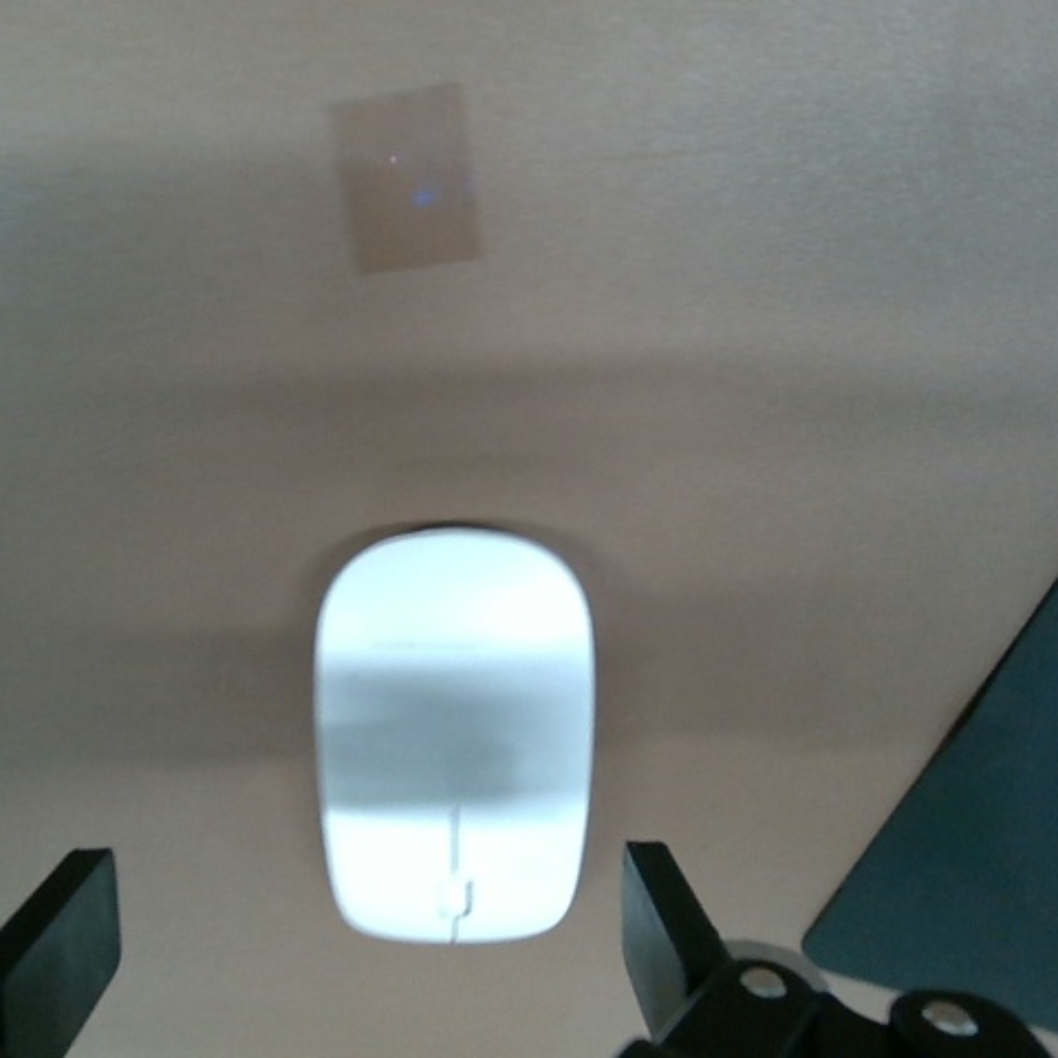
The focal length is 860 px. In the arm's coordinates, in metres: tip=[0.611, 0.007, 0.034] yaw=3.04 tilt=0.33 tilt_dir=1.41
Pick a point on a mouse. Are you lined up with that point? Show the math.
Mouse: pixel (452, 761)
Where the gripper would land: (383, 766)
Offset right in the picture ≈ 0.016 m
Offset up in the picture ≈ 0.002 m
Picture right, in the arm's axes = (cos(yaw), sin(yaw)) = (cos(3.04), sin(3.04)) = (-0.995, 0.101)
Picture up, in the arm's axes = (-sin(yaw), cos(yaw)) = (-0.101, -0.995)
Move = offset right · picture right + offset up · picture up = 0.016 · (-0.995, 0.101) + 0.002 · (-0.101, -0.995) = (-0.016, 0.000) m
Target = tip + move = (0.611, 0.007) + (-0.016, 0.000) = (0.595, 0.007) m
Length of the move = √((-0.016)² + 0.000²) = 0.016 m
Lined up (within 0.02 m)? 0.016 < 0.02, so yes
